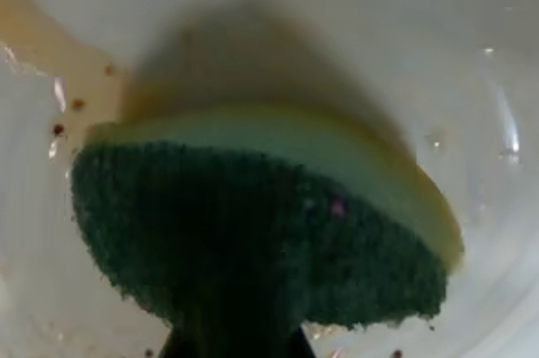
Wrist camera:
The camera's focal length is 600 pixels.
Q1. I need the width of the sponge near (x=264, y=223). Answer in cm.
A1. Close to 3 cm.

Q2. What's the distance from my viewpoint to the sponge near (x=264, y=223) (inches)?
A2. It's roughly 3 in from the lens.

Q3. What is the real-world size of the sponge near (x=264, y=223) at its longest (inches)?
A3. About 2 in.

